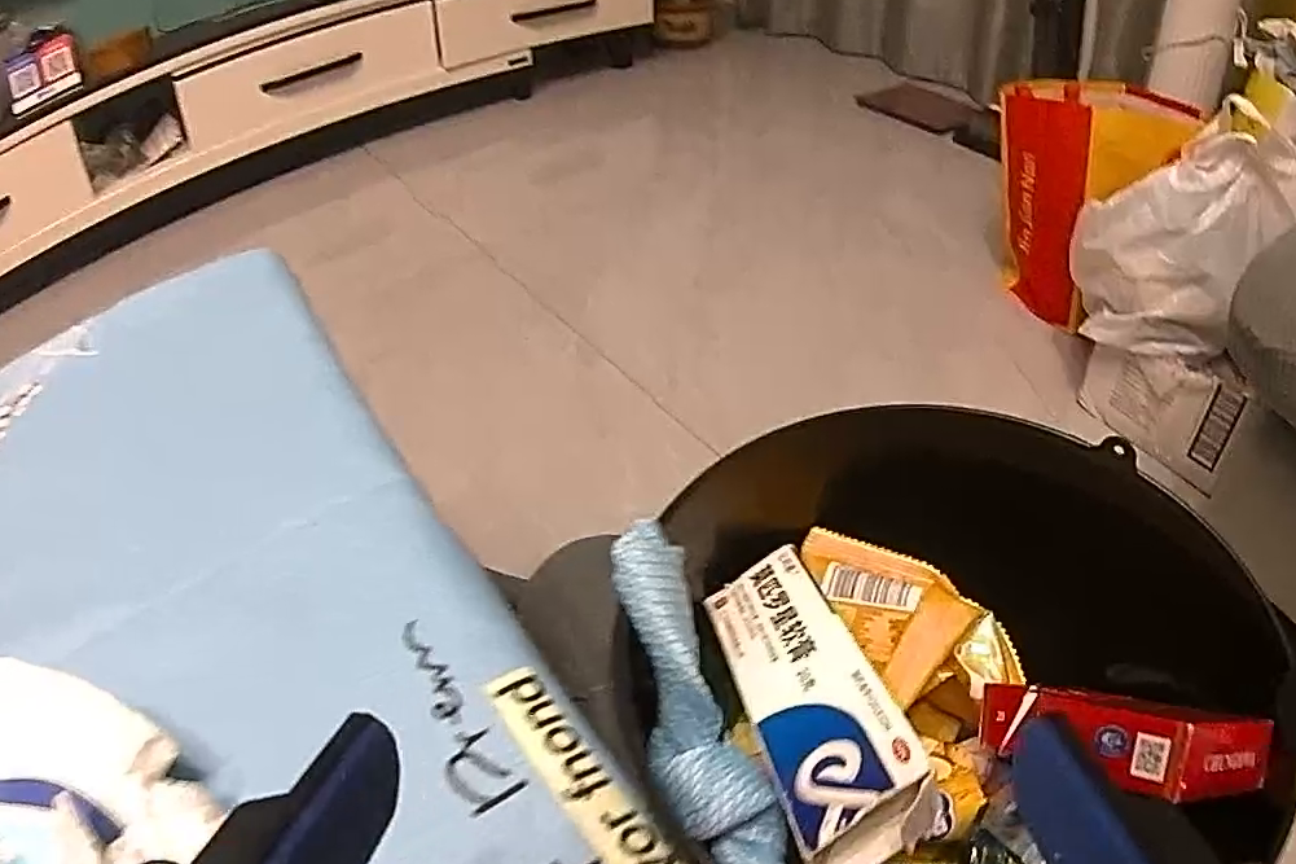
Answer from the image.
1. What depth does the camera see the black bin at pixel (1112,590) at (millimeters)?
Looks like 288 millimeters.
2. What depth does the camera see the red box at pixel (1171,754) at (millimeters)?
Looks like 185 millimeters.
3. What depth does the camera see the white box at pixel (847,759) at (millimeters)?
Looks like 207 millimeters.
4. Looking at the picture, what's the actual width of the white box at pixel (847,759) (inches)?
1.6 inches wide.
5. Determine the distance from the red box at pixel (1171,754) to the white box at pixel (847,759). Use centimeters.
9.3 centimeters or so.
